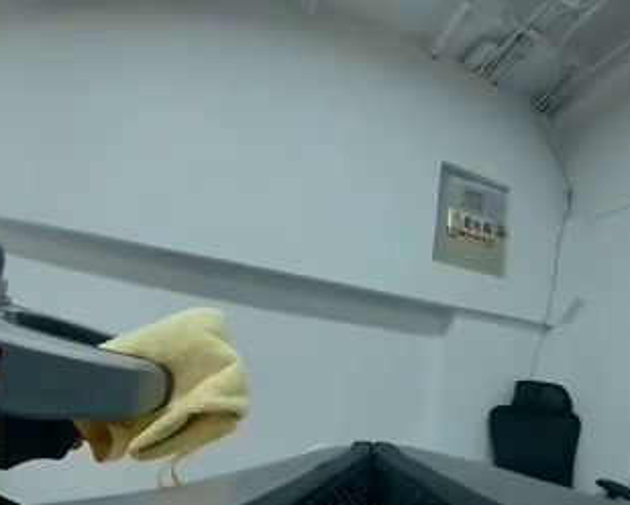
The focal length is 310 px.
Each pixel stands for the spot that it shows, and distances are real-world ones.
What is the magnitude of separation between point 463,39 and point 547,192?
1.105m

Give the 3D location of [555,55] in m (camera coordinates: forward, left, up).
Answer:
(1.422, -1.426, 1.301)

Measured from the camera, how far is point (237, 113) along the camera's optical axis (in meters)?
1.418

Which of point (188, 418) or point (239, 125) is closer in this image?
point (188, 418)

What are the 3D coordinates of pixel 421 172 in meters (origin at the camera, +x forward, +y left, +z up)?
(1.487, -0.525, 0.419)

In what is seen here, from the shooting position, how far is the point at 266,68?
149.7 centimetres

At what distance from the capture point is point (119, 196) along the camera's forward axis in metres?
1.264

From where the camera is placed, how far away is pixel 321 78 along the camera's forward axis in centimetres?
152.8

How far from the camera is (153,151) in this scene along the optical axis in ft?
4.348

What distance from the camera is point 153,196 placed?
1.283m

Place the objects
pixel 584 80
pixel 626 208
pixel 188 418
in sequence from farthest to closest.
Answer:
pixel 584 80 → pixel 626 208 → pixel 188 418

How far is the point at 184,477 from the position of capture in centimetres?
115.7

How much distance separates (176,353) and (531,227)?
192.0cm

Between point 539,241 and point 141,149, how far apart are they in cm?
212.6

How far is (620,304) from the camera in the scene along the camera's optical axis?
1083mm

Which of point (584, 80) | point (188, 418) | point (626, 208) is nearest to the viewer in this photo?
point (188, 418)

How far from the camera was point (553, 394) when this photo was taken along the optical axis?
118.0 centimetres

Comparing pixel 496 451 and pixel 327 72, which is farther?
pixel 327 72

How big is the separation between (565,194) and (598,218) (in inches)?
13.79

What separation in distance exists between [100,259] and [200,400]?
1.492 metres

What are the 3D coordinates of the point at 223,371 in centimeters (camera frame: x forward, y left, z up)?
(15.0, 4.8, -6.0)

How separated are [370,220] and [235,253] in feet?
1.979

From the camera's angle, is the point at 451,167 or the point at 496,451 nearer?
the point at 496,451
